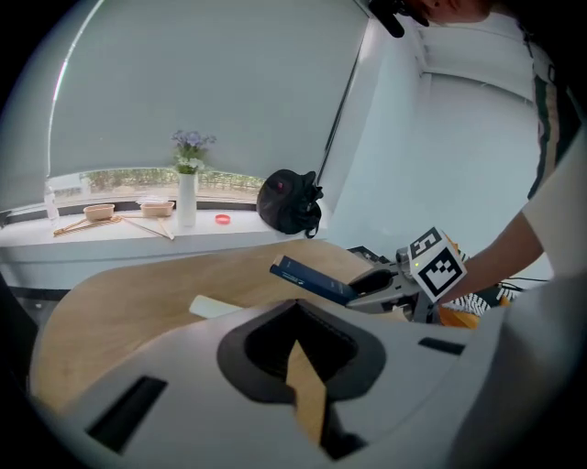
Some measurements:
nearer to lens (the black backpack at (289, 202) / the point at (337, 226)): The black backpack at (289, 202).
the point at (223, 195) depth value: 0.870 metres.
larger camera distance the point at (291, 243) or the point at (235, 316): The point at (291, 243).
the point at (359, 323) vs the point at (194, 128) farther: The point at (194, 128).
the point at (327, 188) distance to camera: 1.036 metres.
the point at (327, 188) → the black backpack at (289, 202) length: 0.495 metres.
